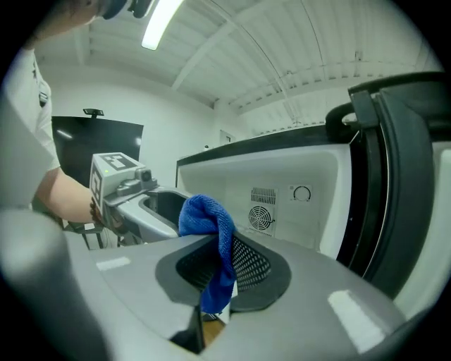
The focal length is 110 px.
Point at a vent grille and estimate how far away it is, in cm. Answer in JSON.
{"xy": [265, 196], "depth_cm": 33.7}
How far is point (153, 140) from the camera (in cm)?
138.1
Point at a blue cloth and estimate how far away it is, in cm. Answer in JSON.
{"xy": [202, 216], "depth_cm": 9.5}
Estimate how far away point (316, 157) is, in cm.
8.7
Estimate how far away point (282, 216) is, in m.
0.29
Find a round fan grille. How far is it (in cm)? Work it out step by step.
Pixel: (261, 220)
Endpoints: (251, 209), (268, 227)
Apparent size = √((268 - 251)² + (227 - 209)²) = 25 px
Physical size ≈ 8.1 cm
Depth = focal length × physical size / apparent size = 110 × 8.1 / 25 = 35.6 cm
